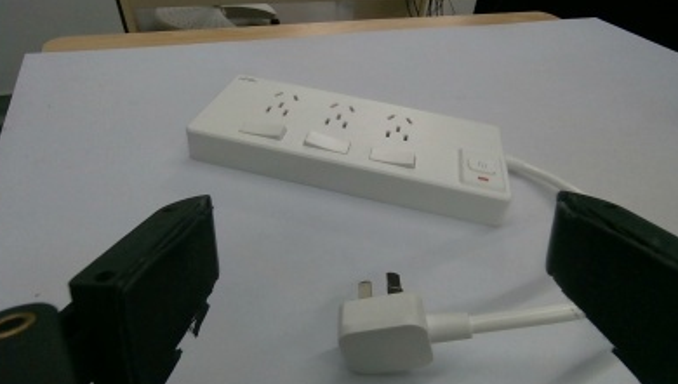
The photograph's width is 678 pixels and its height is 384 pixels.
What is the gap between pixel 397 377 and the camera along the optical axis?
0.168 metres

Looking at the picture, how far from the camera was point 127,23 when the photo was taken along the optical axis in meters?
1.241

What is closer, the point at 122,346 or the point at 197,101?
the point at 122,346

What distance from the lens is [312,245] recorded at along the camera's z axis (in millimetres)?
218

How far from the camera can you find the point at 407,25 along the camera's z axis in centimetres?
57.3

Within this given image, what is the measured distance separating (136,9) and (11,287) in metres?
1.349

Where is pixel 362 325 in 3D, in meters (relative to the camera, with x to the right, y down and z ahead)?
(0.009, 0.052, 0.146)

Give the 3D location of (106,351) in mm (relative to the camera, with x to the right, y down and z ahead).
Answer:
(-38, 26, 61)

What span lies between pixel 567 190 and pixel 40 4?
4.726ft

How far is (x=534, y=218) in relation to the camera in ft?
0.832

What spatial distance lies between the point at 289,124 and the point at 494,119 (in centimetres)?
19.8

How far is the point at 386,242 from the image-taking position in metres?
0.225

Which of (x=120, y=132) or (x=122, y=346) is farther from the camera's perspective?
(x=120, y=132)

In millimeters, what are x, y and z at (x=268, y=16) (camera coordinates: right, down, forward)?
(-371, -925, 1973)

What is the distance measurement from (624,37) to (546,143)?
0.413 metres

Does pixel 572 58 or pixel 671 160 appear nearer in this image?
pixel 671 160

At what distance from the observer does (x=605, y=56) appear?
501 millimetres

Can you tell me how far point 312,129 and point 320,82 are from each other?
121mm

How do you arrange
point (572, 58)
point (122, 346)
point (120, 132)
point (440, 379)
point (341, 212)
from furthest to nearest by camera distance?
point (572, 58), point (120, 132), point (341, 212), point (440, 379), point (122, 346)

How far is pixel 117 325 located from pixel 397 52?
431 mm

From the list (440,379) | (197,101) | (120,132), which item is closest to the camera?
(440,379)

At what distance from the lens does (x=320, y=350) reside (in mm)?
174

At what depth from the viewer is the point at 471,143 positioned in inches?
10.56
